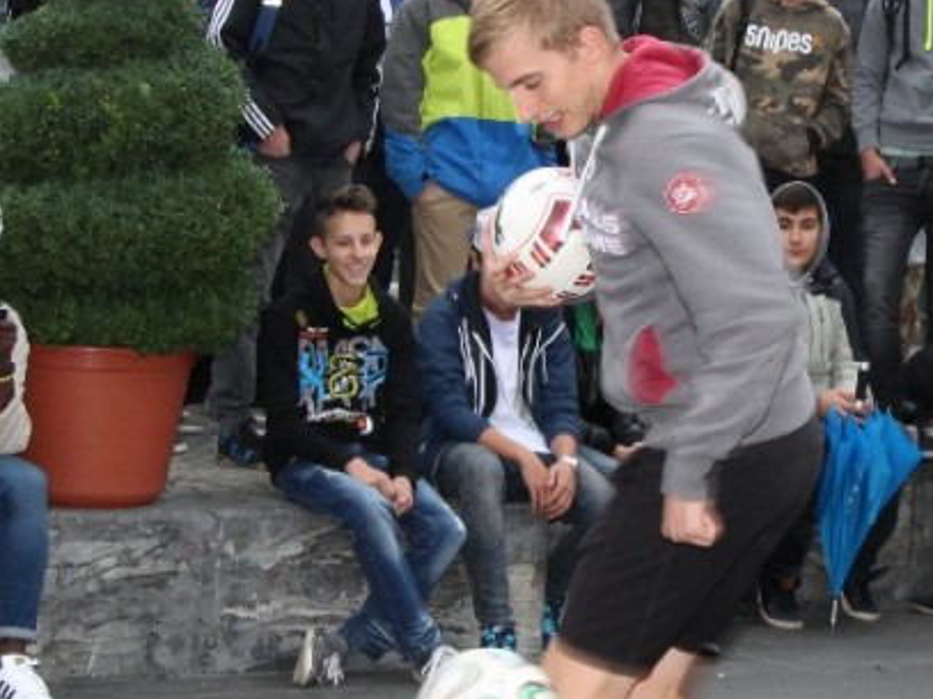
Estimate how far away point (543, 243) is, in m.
7.31
